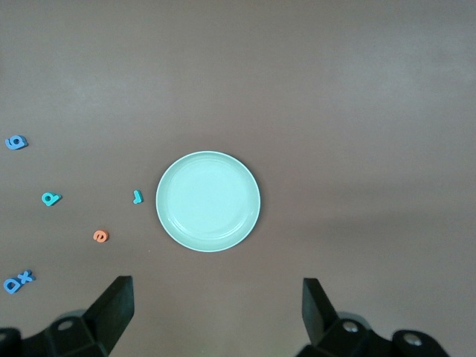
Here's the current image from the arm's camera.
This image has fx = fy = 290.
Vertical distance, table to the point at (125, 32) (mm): 0
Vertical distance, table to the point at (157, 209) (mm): 29
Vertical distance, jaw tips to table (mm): 408
